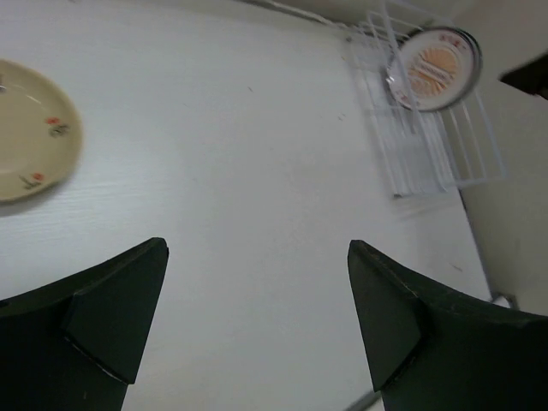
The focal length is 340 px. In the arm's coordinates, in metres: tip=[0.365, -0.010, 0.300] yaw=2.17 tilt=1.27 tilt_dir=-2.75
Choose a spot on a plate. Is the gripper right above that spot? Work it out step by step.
Plate: at (40, 126)
Spot straight below the gripper: (122, 289)
Offset right in the picture ≈ -0.111 m
Offset up in the picture ≈ 0.168 m
Picture right, in the arm's axes = (cos(yaw), sin(yaw)) = (cos(2.17), sin(2.17)) = (-0.564, 0.826)
Picture up, in the arm's axes = (-sin(yaw), cos(yaw)) = (-0.826, -0.564)
Move = offset right × picture right + offset up × picture up = -0.111 × (-0.564, 0.826) + 0.168 × (-0.826, -0.564) = (-0.076, -0.186) m
Goal = tip + move = (0.365, -0.010) + (-0.076, -0.186) = (0.289, -0.196) m
Distance to move = √((-0.076)² + (-0.186)²) = 0.201 m
Lined up (within 0.02 m)? 0.201 ≥ 0.02, so no
